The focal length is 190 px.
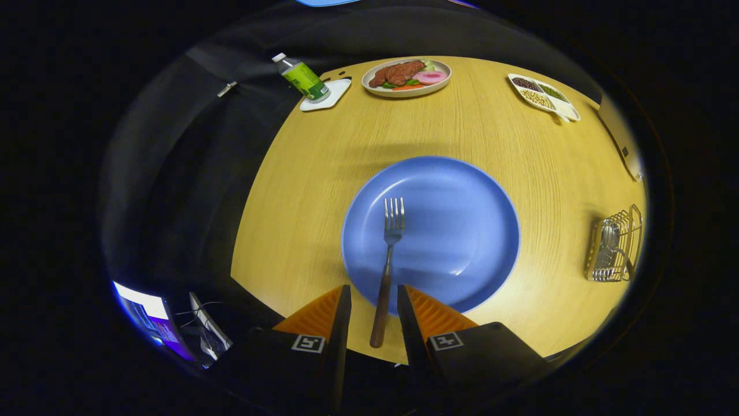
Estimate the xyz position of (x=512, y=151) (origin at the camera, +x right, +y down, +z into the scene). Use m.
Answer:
(0.203, -0.107, 0.206)

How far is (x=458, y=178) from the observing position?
0.214m

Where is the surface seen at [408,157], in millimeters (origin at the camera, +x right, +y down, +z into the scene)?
(51, -99, 266)

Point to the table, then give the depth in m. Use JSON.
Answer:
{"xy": [300, 185], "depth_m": 0.336}

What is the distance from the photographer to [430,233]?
0.218m

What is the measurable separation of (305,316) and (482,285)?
0.180 meters

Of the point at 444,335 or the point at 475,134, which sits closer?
the point at 444,335

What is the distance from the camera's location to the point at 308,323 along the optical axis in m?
0.086

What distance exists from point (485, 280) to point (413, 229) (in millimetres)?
112

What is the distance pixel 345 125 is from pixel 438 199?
258 mm

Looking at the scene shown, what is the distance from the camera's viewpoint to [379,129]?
30.4 cm

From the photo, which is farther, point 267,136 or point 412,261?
point 267,136

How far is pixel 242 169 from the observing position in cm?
63.4

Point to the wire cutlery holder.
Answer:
[616, 245]

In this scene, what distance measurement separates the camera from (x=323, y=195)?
0.307 metres

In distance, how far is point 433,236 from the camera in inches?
8.50

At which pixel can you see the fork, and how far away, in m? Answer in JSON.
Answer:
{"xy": [388, 271], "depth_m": 0.204}

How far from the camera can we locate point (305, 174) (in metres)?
0.340

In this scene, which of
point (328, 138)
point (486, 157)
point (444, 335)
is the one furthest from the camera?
point (328, 138)

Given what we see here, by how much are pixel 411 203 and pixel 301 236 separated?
0.627 feet
